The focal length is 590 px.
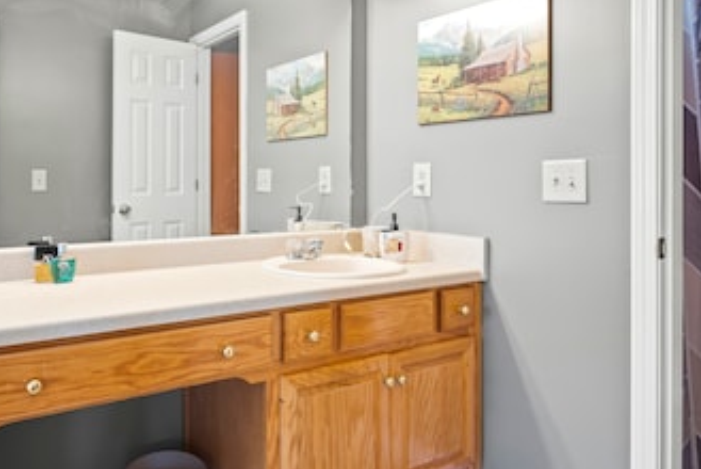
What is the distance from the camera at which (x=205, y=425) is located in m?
1.92

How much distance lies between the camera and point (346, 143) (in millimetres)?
2416

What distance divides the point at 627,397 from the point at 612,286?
301 mm

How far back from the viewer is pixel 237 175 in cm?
212

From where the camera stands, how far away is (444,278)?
6.55 feet

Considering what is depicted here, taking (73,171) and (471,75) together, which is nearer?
(73,171)

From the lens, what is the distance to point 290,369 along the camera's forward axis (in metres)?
1.64

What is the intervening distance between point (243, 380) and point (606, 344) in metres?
1.04

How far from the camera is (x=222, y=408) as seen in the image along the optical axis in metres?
1.82

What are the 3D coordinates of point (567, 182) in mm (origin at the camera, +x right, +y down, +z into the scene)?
(618, -166, 1919)

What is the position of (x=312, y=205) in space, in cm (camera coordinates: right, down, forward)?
(-16, -12, 233)

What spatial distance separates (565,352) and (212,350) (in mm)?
1102

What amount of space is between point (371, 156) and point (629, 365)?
3.71ft

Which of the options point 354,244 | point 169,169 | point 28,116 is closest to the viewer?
point 28,116

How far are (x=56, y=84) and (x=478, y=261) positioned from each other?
1.50 m

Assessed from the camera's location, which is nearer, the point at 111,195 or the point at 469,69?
the point at 111,195

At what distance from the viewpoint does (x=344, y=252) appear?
7.85ft

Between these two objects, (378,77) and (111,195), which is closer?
(111,195)

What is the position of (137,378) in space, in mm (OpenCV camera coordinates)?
(-494, 331, 1333)

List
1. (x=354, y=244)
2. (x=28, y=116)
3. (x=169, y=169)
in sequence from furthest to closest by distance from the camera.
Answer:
(x=354, y=244) → (x=169, y=169) → (x=28, y=116)

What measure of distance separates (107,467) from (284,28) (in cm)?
167

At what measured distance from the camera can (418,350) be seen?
6.45 ft

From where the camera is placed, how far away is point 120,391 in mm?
1310
